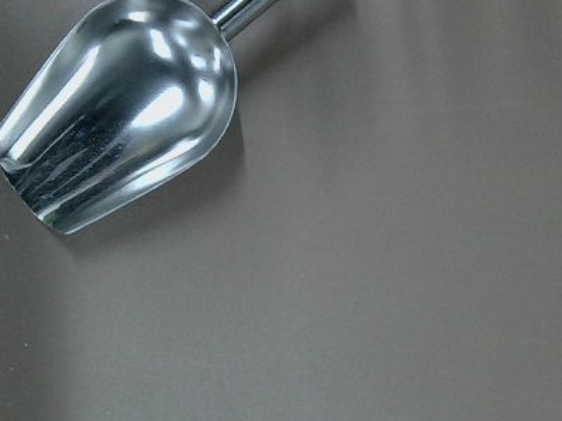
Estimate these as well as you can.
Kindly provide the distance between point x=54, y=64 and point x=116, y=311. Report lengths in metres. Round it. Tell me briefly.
Roughly 0.14 m.
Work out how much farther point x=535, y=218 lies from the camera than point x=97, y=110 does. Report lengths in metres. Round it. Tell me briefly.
Point x=535, y=218 is 0.05 m farther back.
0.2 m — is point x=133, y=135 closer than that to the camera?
Nope.
